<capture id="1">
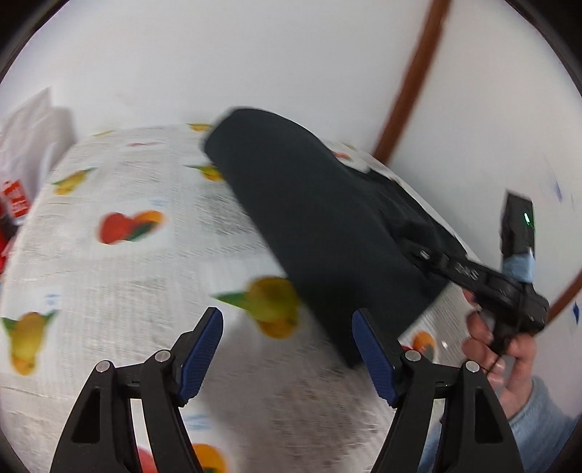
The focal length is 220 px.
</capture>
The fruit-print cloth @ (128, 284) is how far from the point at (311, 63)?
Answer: About 63.7 cm.
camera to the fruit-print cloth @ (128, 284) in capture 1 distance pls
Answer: About 15.4 cm.
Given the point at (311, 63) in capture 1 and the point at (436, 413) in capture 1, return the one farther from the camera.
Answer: The point at (311, 63) in capture 1.
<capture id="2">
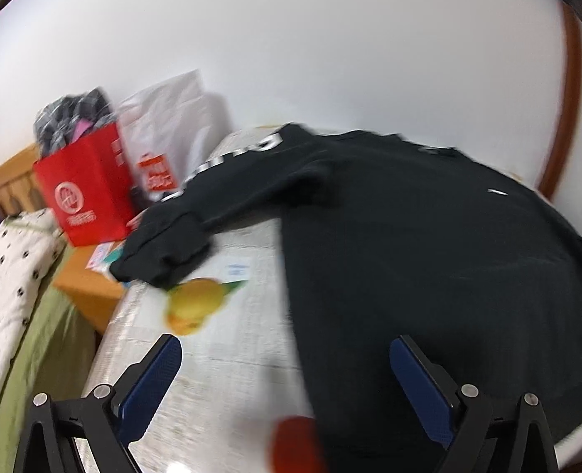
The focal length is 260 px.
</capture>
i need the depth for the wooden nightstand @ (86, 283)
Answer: About 42.7 cm.
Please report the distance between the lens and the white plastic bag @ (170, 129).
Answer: About 46.3 cm.
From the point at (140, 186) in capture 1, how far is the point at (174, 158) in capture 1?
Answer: About 9.6 cm.
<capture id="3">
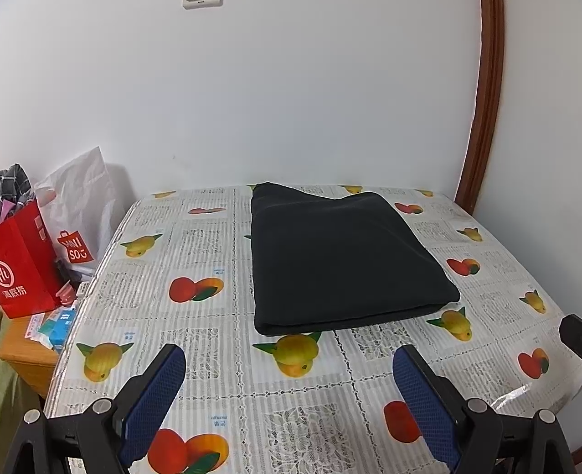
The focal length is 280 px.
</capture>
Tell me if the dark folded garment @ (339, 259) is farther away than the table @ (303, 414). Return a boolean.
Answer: True
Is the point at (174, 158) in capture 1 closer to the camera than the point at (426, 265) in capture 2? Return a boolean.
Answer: False
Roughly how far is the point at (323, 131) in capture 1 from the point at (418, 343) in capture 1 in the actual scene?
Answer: About 64.8 cm.
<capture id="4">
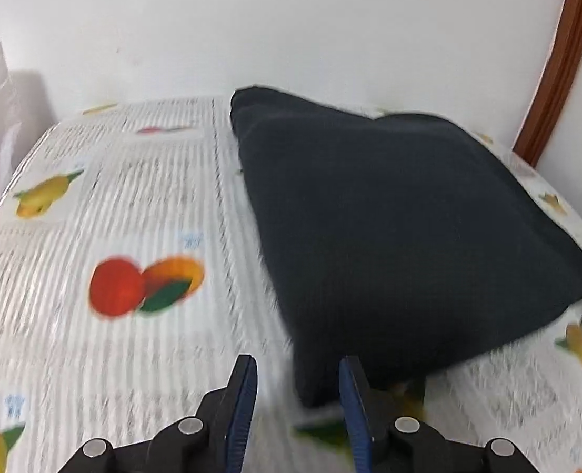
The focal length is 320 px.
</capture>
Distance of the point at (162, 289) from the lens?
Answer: About 20.0 cm.
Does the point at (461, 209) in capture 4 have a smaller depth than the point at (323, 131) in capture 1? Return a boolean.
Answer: True
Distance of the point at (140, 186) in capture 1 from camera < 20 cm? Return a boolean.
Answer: False
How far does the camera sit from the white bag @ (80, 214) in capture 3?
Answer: About 51.8 cm.
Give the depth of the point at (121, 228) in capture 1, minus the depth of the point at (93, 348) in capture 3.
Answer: -8.8 cm.
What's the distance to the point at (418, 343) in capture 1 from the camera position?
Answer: About 19.5 cm.
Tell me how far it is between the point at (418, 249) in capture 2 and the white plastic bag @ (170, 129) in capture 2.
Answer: About 50.6 cm.
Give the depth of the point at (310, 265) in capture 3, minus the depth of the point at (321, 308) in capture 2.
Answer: 18.5 cm.
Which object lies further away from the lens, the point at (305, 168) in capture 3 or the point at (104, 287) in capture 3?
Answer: The point at (305, 168) in capture 3.
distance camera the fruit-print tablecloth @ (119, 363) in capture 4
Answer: About 15.6 cm.
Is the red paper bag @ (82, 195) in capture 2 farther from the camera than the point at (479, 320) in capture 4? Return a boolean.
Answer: True
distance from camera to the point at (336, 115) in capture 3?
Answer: About 65.7 cm.
